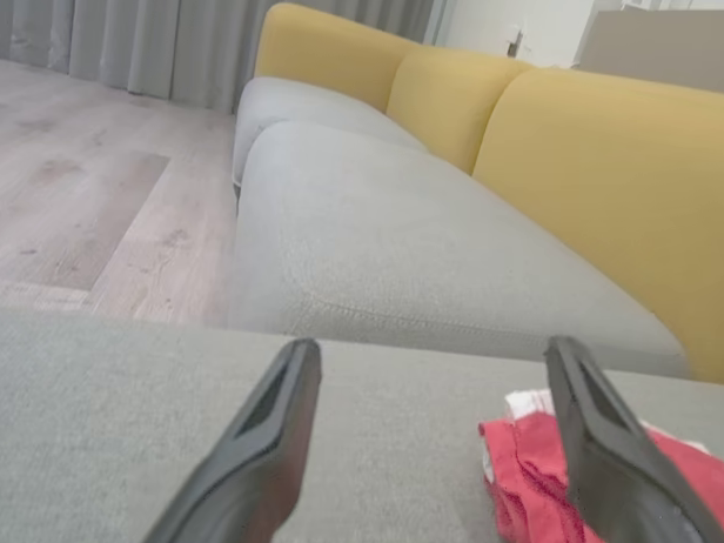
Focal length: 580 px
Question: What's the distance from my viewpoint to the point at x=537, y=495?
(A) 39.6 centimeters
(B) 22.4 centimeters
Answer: B

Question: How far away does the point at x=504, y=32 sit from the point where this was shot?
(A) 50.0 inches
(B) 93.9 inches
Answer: B

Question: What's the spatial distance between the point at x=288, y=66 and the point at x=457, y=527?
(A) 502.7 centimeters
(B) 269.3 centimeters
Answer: B

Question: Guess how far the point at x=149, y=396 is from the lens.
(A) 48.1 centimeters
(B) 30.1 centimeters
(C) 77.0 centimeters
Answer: B

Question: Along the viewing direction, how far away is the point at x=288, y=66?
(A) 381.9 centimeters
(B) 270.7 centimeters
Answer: B

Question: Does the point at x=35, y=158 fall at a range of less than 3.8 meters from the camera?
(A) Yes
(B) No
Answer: A

